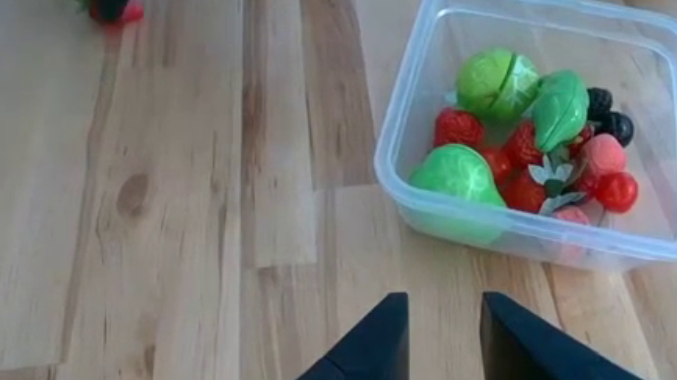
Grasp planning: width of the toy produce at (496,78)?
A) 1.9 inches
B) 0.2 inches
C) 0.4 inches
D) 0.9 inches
A)
